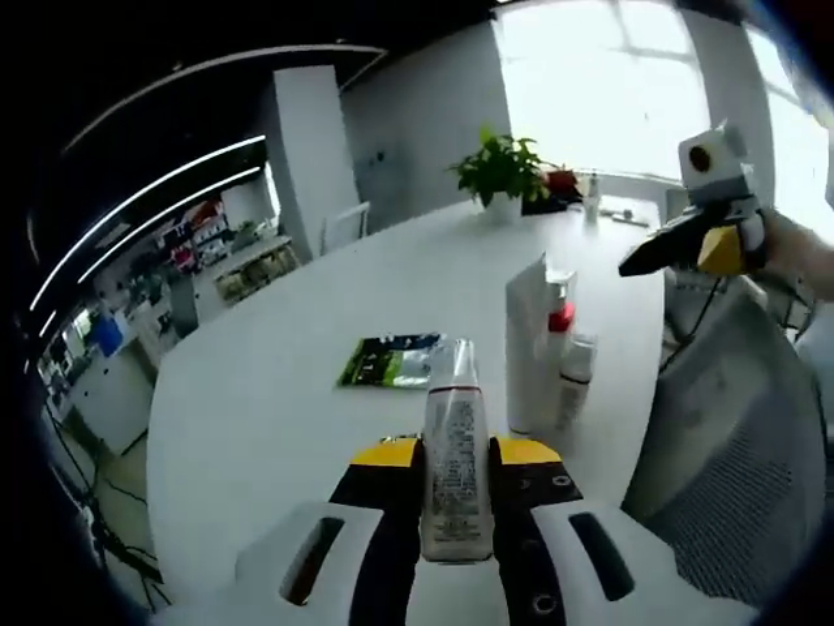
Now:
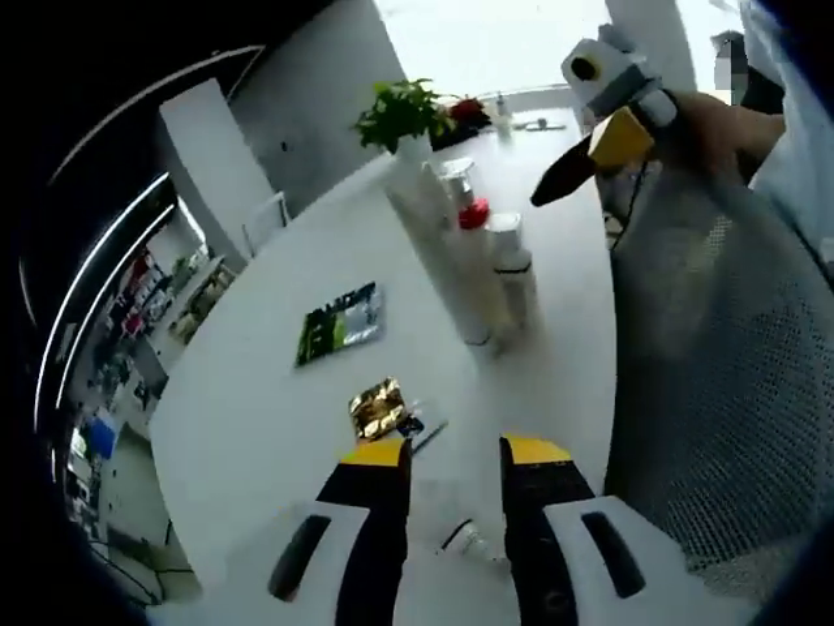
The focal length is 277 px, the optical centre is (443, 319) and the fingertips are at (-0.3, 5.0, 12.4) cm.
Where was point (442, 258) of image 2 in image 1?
[523, 350]
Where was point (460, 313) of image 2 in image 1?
[519, 404]
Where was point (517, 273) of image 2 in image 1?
[579, 383]
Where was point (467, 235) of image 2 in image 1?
[550, 336]
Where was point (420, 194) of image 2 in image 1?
[531, 294]
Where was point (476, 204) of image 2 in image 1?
[564, 309]
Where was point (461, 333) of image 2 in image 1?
[510, 419]
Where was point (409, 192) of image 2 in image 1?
[524, 290]
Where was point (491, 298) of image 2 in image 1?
[548, 397]
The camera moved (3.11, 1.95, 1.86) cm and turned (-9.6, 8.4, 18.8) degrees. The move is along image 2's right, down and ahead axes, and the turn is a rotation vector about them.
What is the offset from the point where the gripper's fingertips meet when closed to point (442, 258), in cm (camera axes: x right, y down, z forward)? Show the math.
Same point in image 1: (523, 350)
Lens distortion: too large to triangulate
Estimated depth ~ 17.0 cm
Right of the camera = (x - centre x) * depth / focal length = (442 - 443) * 17.0 / 277 = -0.1 cm
Down from the camera = (y - centre y) * depth / focal length = (258 - 319) * 17.0 / 277 = -3.7 cm
Offset = (right, down, depth) - fingertips = (-0.1, -3.7, 17.0) - (-0.3, 5.0, 12.4) = (0.2, -8.7, 4.6) cm
Between the fingers? no
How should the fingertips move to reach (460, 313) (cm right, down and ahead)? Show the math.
Same point in image 1: (519, 404)
Lens distortion: too large to triangulate
Estimated depth ~ 20.8 cm
Right of the camera = (x - centre x) * depth / focal length = (460 - 443) * 20.8 / 277 = 1.3 cm
Down from the camera = (y - centre y) * depth / focal length = (313 - 319) * 20.8 / 277 = -0.5 cm
Offset = (right, down, depth) - fingertips = (1.3, -0.5, 20.8) - (-0.3, 5.0, 12.4) = (1.6, -5.5, 8.4) cm
Between the fingers? no
